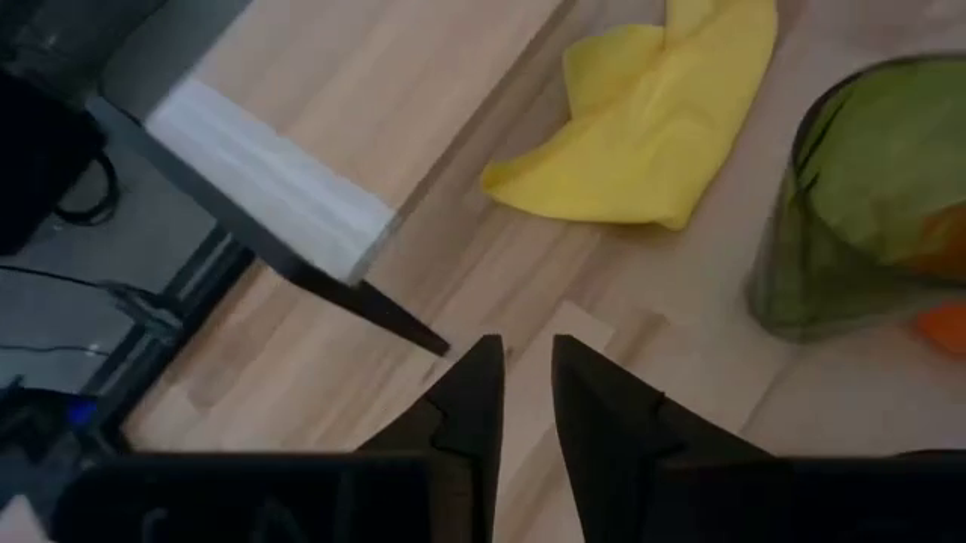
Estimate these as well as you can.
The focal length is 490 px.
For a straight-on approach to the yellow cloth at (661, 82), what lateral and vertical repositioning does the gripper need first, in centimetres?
10.9cm to the right and 6.7cm up, then it's aligned.
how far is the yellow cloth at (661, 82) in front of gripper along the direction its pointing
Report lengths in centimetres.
Approximately 26.3cm.
